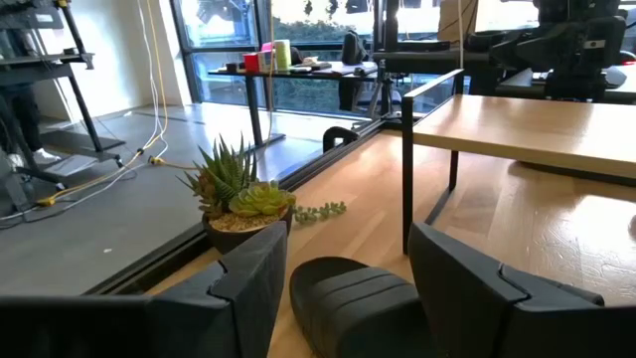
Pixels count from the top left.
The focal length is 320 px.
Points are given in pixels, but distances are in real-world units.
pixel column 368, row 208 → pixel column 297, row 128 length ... 11.4 ft.
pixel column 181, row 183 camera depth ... 8.7 ft.
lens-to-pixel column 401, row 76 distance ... 3.9 ft.
